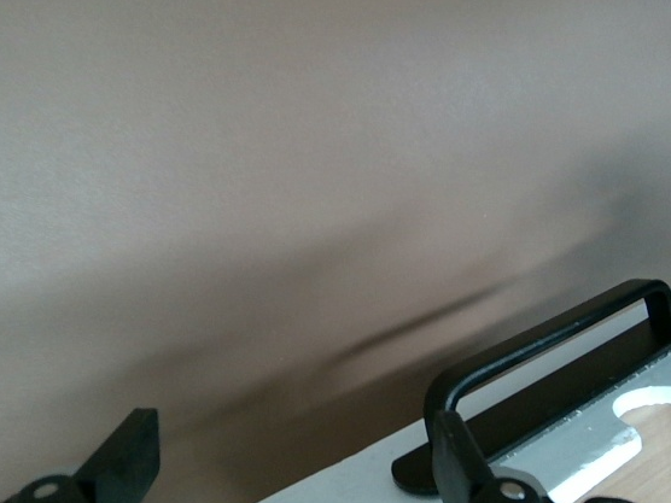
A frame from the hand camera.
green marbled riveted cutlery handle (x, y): can't see any green marbled riveted cutlery handle
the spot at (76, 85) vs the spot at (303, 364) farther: the spot at (303, 364)
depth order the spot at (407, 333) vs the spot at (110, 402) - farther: the spot at (407, 333)
